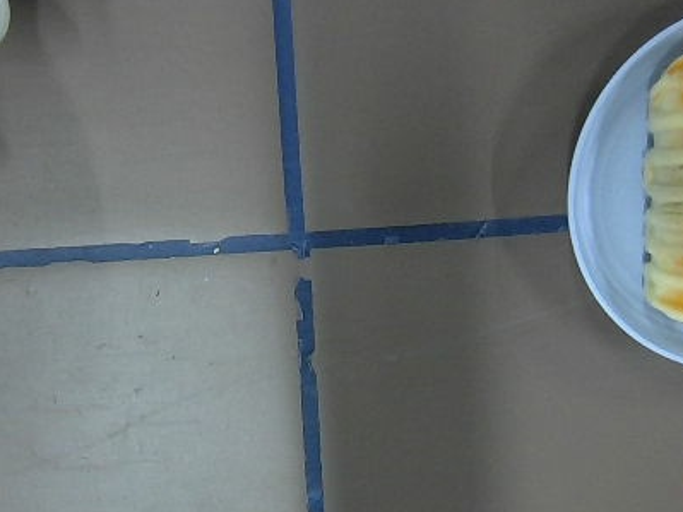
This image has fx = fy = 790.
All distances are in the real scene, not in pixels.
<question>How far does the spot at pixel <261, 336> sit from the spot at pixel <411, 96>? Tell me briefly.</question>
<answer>About 16.0 cm apart.</answer>
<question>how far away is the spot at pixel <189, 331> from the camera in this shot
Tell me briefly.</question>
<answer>45.5 cm or so.</answer>
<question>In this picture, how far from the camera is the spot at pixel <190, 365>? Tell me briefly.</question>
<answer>It's roughly 45.8 cm from the lens.</answer>
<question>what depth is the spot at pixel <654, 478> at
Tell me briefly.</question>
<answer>Depth: 48.9 cm.</answer>
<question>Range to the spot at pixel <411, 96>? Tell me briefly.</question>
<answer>The depth is 45.0 cm.</answer>
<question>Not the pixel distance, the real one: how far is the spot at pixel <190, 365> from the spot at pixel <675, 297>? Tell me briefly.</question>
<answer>It comes to 26.9 cm.</answer>
